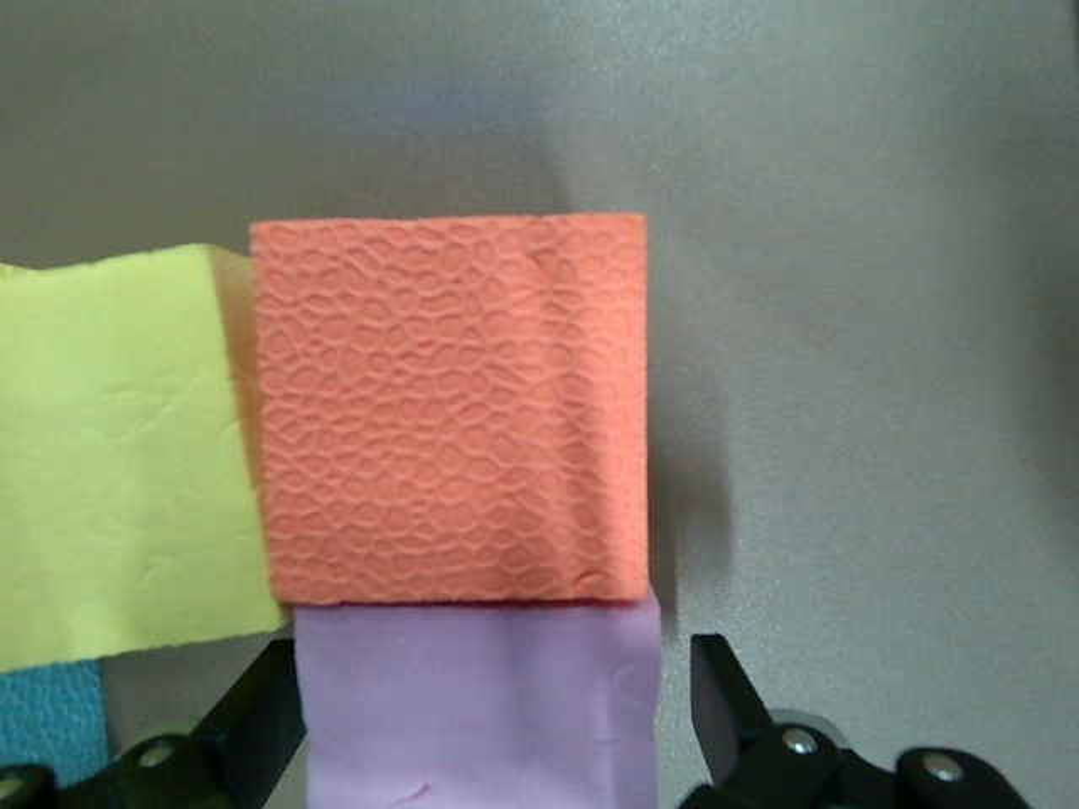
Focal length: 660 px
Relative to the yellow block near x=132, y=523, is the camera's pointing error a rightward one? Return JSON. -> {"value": "yes"}
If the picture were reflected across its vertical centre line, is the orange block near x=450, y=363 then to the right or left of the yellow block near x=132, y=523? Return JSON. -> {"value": "left"}
